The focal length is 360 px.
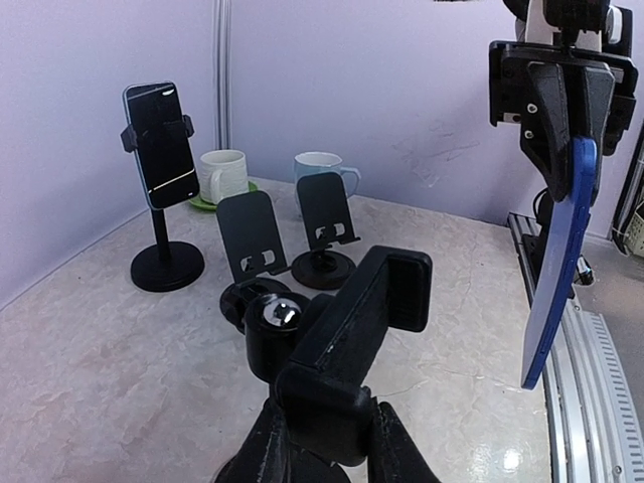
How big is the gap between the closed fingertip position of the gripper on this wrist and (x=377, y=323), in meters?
0.042

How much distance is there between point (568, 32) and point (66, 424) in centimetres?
50.2

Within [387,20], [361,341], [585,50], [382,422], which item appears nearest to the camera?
[382,422]

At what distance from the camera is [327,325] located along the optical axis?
0.099 meters

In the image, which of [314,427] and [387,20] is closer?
[314,427]

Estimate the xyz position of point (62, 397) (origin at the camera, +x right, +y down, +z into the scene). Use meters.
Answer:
(-0.272, 0.163, 0.277)

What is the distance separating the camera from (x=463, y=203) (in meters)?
0.776

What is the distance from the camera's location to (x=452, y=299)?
18.53 inches

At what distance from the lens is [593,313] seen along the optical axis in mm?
437

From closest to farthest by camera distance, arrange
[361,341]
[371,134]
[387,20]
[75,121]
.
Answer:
[361,341], [75,121], [387,20], [371,134]

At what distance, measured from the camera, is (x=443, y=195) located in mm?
783

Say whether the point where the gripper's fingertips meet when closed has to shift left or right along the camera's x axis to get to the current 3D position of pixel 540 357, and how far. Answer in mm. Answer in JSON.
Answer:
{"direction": "right", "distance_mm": 118}

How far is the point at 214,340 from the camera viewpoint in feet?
1.252

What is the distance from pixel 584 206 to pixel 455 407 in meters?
0.261

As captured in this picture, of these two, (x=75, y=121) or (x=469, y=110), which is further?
(x=469, y=110)

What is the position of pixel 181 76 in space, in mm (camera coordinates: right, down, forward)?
(-309, -361, 679)

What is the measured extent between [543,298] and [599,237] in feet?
2.373

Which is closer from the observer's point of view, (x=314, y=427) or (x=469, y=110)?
(x=314, y=427)

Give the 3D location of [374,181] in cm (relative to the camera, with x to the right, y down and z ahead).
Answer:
(12.1, -14.3, 82.4)

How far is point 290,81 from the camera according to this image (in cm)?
77.1

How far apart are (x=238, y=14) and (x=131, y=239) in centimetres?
58.7

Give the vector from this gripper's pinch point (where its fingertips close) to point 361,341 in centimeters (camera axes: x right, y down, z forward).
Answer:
(1.1, -1.9, 1.8)

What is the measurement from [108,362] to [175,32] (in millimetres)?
648

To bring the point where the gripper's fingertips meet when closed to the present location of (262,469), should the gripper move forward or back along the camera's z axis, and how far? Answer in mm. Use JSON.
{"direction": "back", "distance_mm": 35}

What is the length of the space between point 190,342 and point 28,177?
1.192ft

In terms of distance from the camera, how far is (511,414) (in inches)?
11.94

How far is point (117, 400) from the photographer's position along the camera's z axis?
29.1 cm
